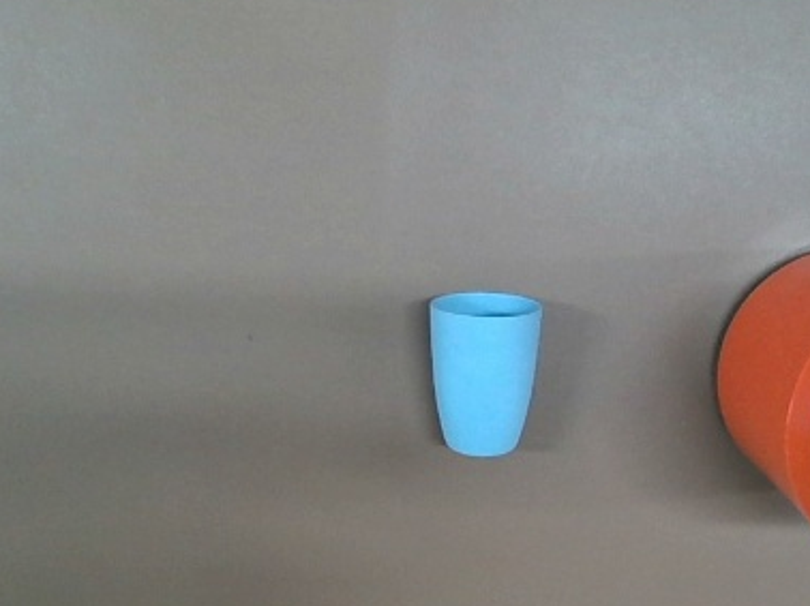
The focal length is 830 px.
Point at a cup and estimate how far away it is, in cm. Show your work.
Location: (487, 373)
Opposite edges: (485, 292), (485, 457)
Span in pixels = 457 − 292 = 165 px
Real span ≈ 12.1 cm
Distance from the camera = focal length × real span / span in pixels = 830 × 12.1 / 165 = 60.9 cm
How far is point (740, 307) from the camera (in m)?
0.604
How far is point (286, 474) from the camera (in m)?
0.652
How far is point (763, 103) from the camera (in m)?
0.576
